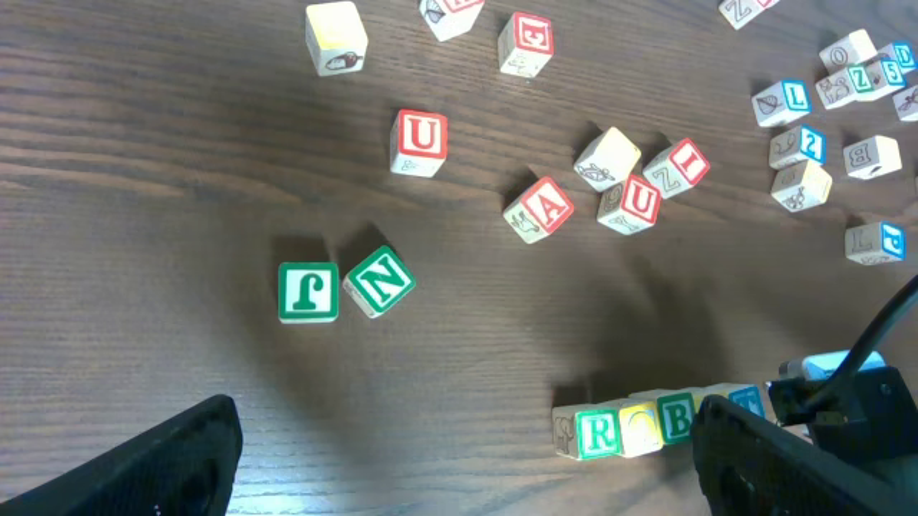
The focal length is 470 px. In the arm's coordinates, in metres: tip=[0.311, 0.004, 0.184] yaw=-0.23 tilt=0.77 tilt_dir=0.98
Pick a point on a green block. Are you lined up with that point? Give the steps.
Green block: at (307, 280)
Where the gripper would land, going straight down: (351, 391)
Offset right in the image ≈ -0.030 m
Offset up in the image ≈ 0.059 m
Image right, in the arm's axes = (cos(yaw), sin(yaw)) = (cos(-0.23), sin(-0.23)) = (0.974, -0.228)
Image up, in the arm's axes = (-sin(yaw), cos(yaw)) = (0.228, 0.974)
Move = offset right × image right + offset up × image up = -0.030 × (0.974, -0.228) + 0.059 × (0.228, 0.974) = (-0.016, 0.064) m
Target = tip + move = (0.311, 0.004) + (-0.016, 0.064) = (0.295, 0.068) m
Length of the move = √((-0.016)² + 0.064²) = 0.066 m
Lined up (within 0.02 m)? 0.066 ≥ 0.02, so no
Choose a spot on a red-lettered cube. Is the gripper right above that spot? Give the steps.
Red-lettered cube: at (419, 138)
Where the gripper would land, going straight down: (351, 391)
Offset right in the image ≈ 0.027 m
Offset up in the image ≈ 0.151 m
Image right, in the arm's axes = (cos(yaw), sin(yaw)) = (cos(-0.23), sin(-0.23)) = (0.974, -0.228)
Image up, in the arm's axes = (-sin(yaw), cos(yaw)) = (0.228, 0.974)
Move = offset right × image right + offset up × image up = 0.027 × (0.974, -0.228) + 0.151 × (0.228, 0.974) = (0.061, 0.141) m
Target = tip + move = (0.311, 0.004) + (0.061, 0.141) = (0.372, 0.145) m
Length of the move = √(0.061² + 0.141²) = 0.154 m
Lined up (within 0.02 m)? 0.154 ≥ 0.02, so no
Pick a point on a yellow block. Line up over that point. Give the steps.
Yellow block: at (339, 33)
Where the gripper would land, going straight down: (351, 391)
Offset right in the image ≈ -0.027 m
Offset up in the image ≈ 0.210 m
Image right, in the arm's axes = (cos(yaw), sin(yaw)) = (cos(-0.23), sin(-0.23)) = (0.974, -0.228)
Image up, in the arm's axes = (-sin(yaw), cos(yaw)) = (0.228, 0.974)
Move = offset right × image right + offset up × image up = -0.027 × (0.974, -0.228) + 0.210 × (0.228, 0.974) = (0.022, 0.211) m
Target = tip + move = (0.311, 0.004) + (0.022, 0.211) = (0.333, 0.215) m
Length of the move = √(0.022² + 0.211²) = 0.212 m
Lined up to begin with (within 0.02 m)? 0.212 ≥ 0.02, so no
